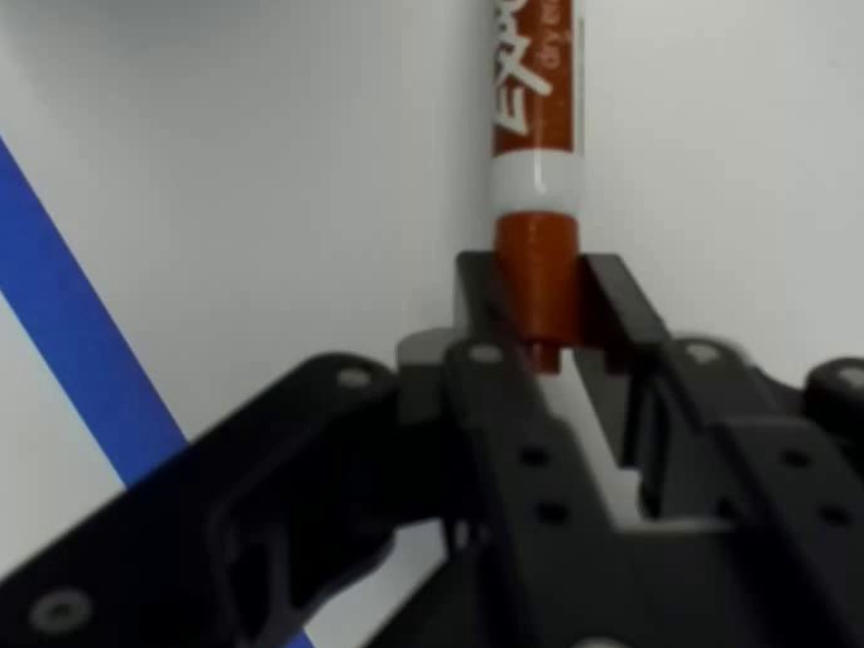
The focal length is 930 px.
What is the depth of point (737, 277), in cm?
22.2
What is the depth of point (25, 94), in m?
0.225
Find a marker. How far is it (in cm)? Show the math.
Location: (538, 169)
Endpoints: (494, 67), (583, 67)
Apparent size = 583 - 494 = 89 px
Physical size ~ 1.7 cm
Distance from the camera = focal length * physical size / apparent size = 930 * 1.7 / 89 = 17.8 cm
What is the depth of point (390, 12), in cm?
21.2
